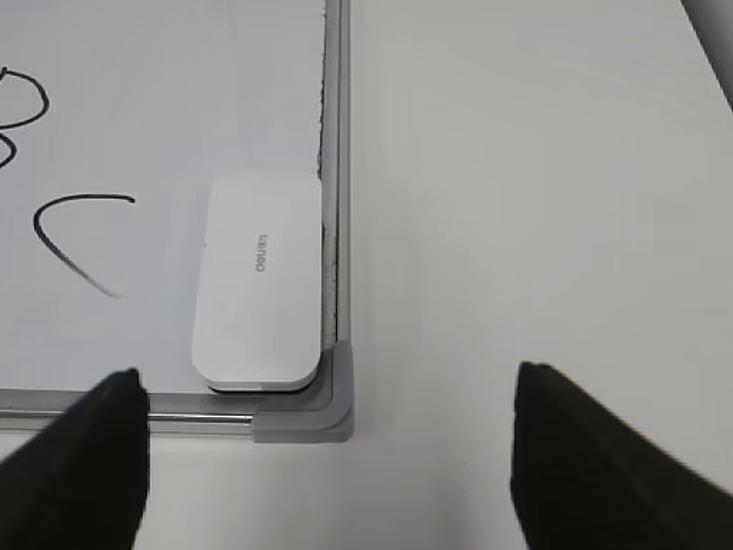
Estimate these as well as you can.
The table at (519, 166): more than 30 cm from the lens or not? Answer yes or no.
Yes.

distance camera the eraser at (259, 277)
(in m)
0.352 m.

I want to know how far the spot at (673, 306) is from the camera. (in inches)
15.1 in.

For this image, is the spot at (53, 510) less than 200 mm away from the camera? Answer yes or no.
Yes.

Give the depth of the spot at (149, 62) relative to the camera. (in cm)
46.8 cm.

